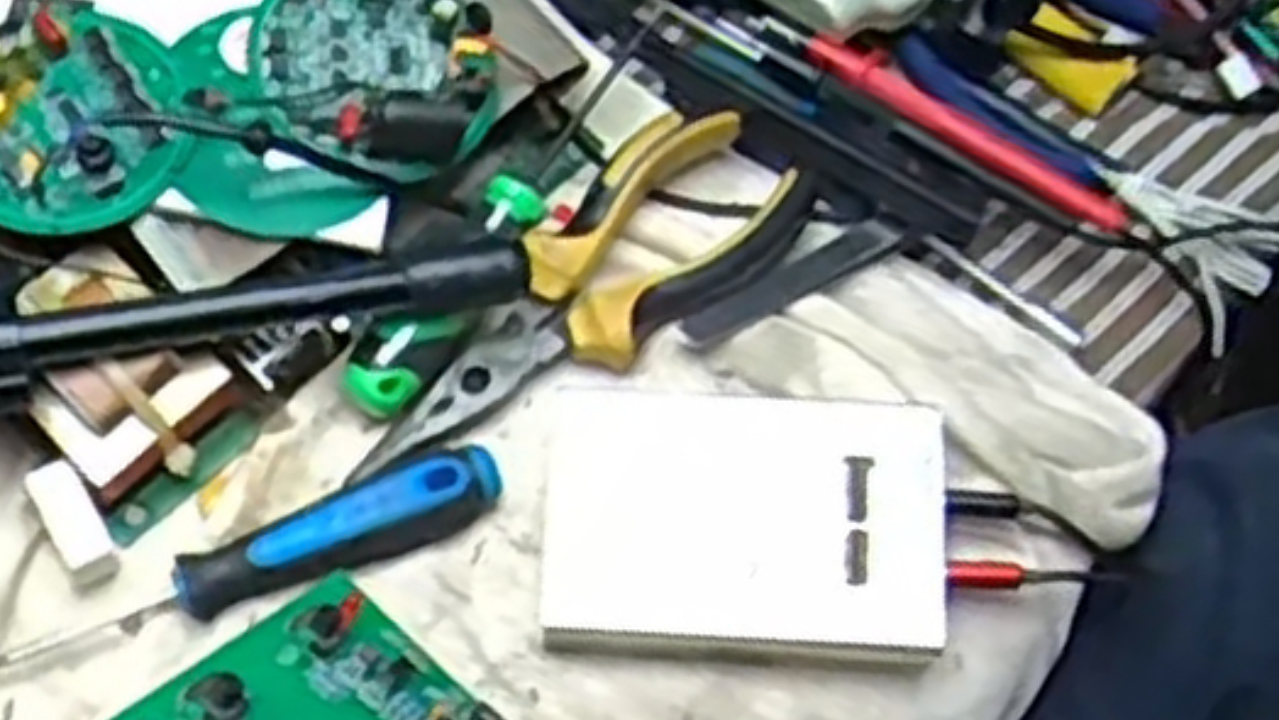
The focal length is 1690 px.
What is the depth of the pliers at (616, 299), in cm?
48.0
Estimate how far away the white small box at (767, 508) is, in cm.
45.8
